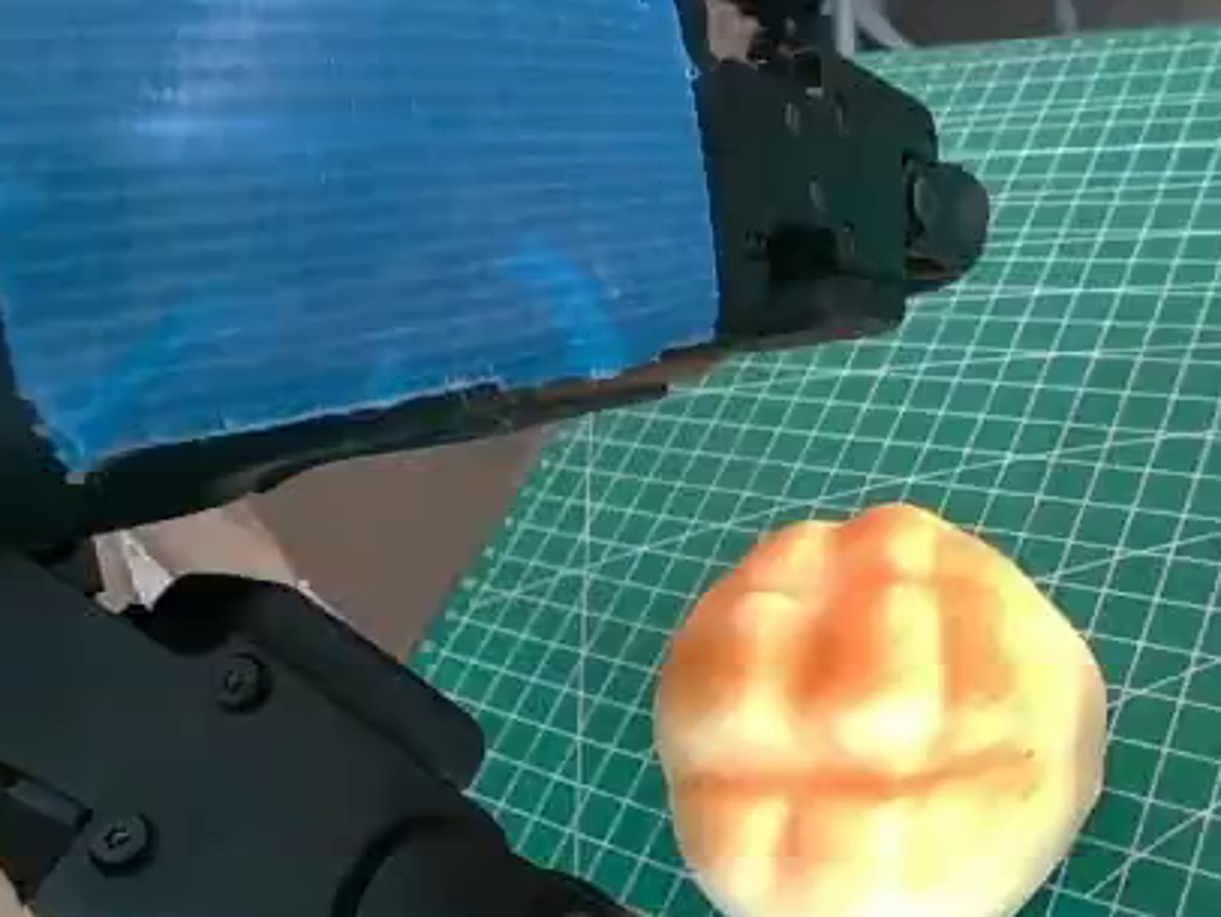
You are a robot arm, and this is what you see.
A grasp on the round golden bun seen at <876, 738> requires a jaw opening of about 7.3 cm.
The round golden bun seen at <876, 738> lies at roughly 18.0 cm from the camera.
